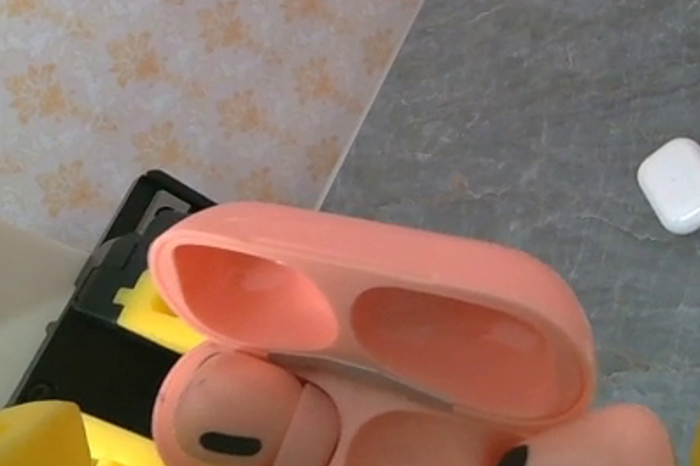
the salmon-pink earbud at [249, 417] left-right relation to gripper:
left
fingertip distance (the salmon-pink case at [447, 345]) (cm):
2.3
